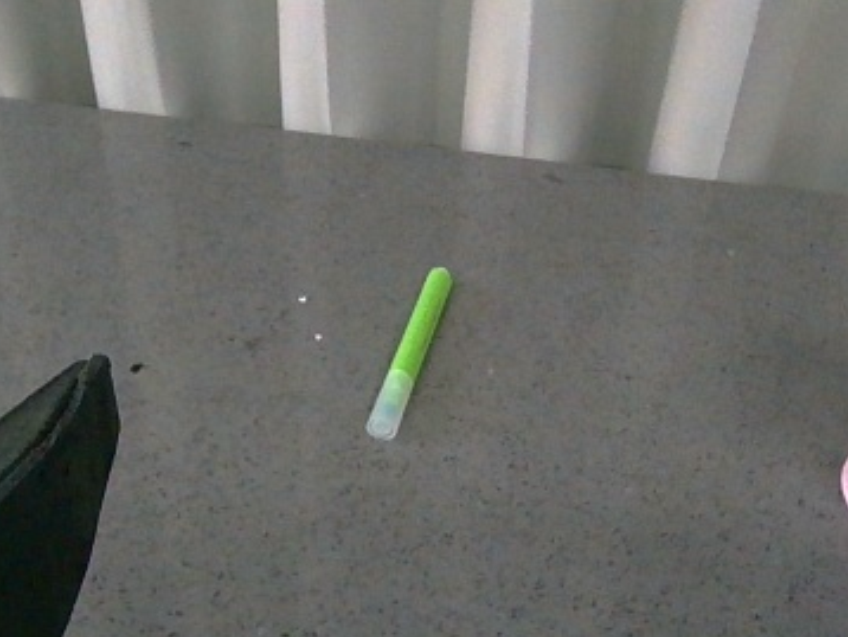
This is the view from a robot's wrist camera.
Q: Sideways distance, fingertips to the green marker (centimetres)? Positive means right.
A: -0.4
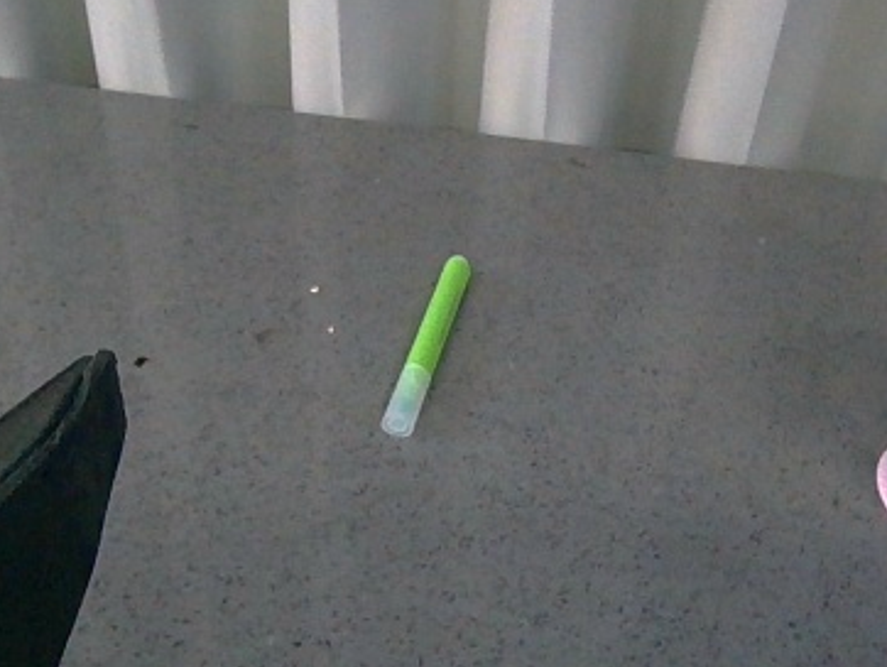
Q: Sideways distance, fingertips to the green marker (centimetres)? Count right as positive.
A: -0.7
